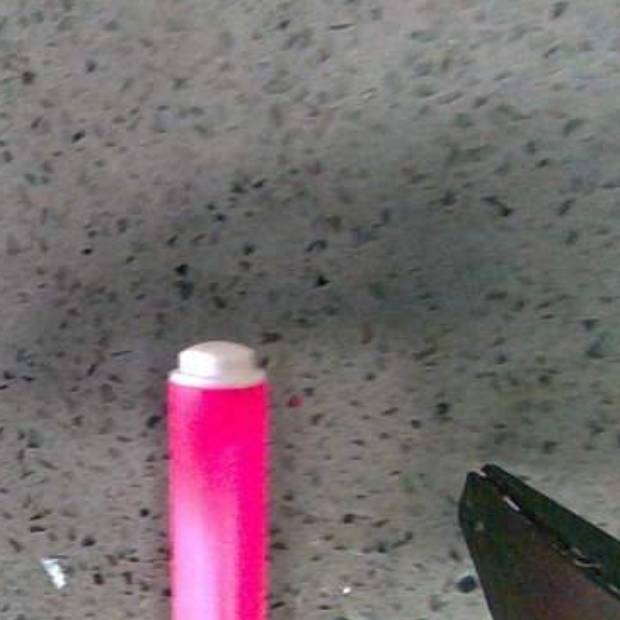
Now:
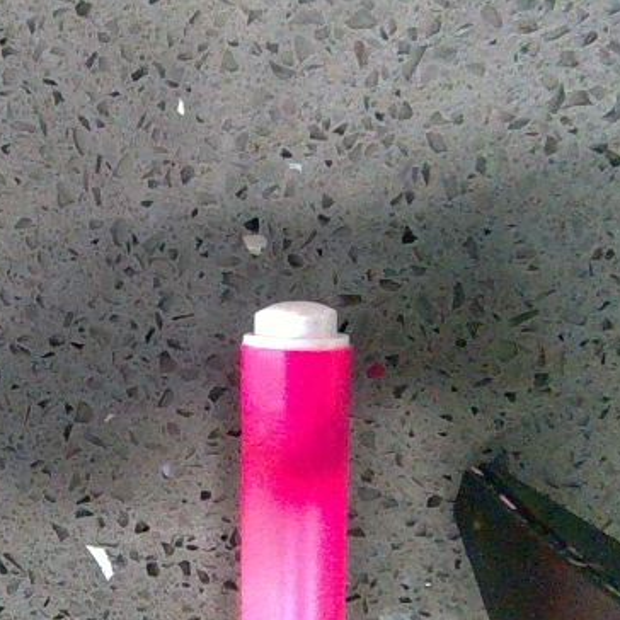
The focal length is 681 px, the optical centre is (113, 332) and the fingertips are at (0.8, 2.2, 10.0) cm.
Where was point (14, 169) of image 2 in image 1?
out of view
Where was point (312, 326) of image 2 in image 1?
[227, 366]
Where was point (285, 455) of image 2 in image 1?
[207, 480]
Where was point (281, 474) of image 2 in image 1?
[203, 497]
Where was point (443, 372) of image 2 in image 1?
[356, 402]
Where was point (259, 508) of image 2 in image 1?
[185, 526]
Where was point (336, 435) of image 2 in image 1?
[252, 462]
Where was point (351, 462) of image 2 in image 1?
[270, 484]
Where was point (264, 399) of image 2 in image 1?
[187, 430]
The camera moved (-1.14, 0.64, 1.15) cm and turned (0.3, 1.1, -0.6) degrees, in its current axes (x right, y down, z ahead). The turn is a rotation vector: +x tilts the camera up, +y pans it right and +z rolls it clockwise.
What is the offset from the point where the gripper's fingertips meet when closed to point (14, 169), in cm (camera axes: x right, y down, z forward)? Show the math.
In image 1: out of view, so can't triangulate
Depth ≈ 10.5 cm
Right of the camera = (x - centre x) * depth / focal length = (14 - 113) * 10.5 / 681 = -1.5 cm
Down from the camera = (y - centre y) * depth / focal length = (169 - 332) * 10.5 / 681 = -2.5 cm
From the fingertips = (right, down, depth) - fingertips = (-1.5, -2.5, 10.5) - (0.8, 2.2, 10.0) = (-2.3, -4.7, 0.5) cm
Between the fingers? no
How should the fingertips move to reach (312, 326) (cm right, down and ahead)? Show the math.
In image 1: (227, 366)
Lens distortion: small
Corrected for the turn = (227, 366) rotated by (-0.3, -1.1, 0.6) degrees = (213, 371)
Disparity in x = 213 - 312 = -99 px
Pixels from centre = 213 - 113 = 100 px
Depth = (focal length * move right - pixels from centre * move ahead) / disparity = (681 * (-1.14) - 100 * 1.15) / (-99) = (-776.34 - 115) / (-99) = -891.34 / (-99) = 9.0 cm
Right of the camera = (x - centre x) * depth / focal length = (312 - 113) * 9.0 / 681 = 2.6 cm
Down from the camera = (y - centre y) * depth / focal length = (326 - 332) * 9.0 / 681 = -0.1 cm
From the fingertips = (right, down, depth) - fingertips = (2.6, -0.1, 9.0) - (0.8, 2.2, 10.0) = (1.8, -2.3, -1.0) cm
Between the fingers? no
